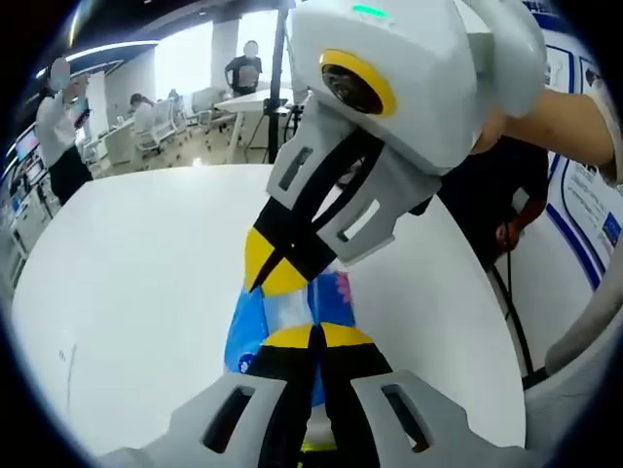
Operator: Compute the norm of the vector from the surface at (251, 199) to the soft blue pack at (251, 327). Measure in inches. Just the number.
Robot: 9.5
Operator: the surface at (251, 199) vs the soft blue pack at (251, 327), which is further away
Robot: surface at (251, 199)
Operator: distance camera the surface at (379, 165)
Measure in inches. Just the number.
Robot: 3.5
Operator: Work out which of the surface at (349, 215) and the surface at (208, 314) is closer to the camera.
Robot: surface at (349, 215)
